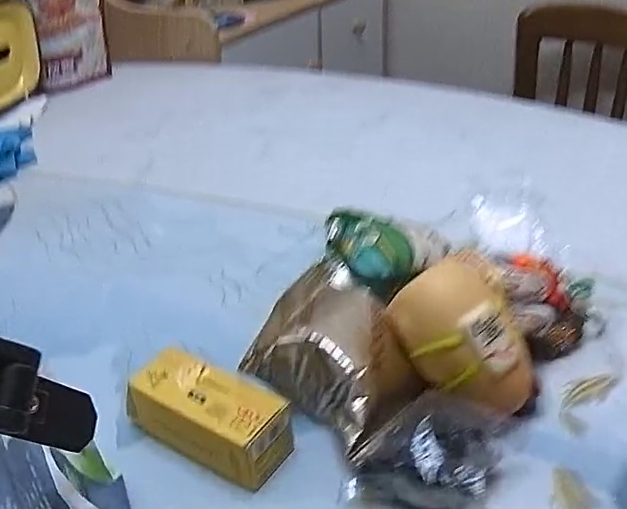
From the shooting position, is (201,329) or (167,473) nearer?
(167,473)

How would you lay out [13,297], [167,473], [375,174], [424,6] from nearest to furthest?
[167,473] < [13,297] < [375,174] < [424,6]

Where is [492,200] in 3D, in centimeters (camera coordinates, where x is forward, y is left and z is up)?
(48.3, -13.1, 4.2)

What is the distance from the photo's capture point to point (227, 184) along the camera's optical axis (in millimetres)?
531

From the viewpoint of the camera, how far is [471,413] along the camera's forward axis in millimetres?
255

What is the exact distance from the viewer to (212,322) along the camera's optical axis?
14.87 inches

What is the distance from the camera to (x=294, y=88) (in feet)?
2.386

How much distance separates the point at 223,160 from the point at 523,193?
0.252 meters

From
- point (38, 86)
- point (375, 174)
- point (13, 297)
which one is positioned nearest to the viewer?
point (13, 297)

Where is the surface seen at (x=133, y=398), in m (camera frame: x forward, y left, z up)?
(0.293, 0.084, -0.063)

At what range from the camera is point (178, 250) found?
44.9 centimetres

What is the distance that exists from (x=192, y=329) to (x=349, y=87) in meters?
0.423

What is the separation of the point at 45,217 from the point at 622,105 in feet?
3.342

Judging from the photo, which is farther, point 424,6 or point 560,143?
point 424,6

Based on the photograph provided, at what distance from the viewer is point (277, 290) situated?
39.9 cm

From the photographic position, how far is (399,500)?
0.262 m

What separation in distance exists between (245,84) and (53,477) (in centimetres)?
61.5

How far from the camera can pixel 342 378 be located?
0.280 metres

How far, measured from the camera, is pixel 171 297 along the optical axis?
401 mm

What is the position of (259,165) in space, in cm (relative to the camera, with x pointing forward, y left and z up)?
(55.8, 4.6, 7.5)

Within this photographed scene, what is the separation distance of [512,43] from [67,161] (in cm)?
95.6

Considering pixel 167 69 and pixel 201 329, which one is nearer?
pixel 201 329

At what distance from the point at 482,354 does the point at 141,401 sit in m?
0.152
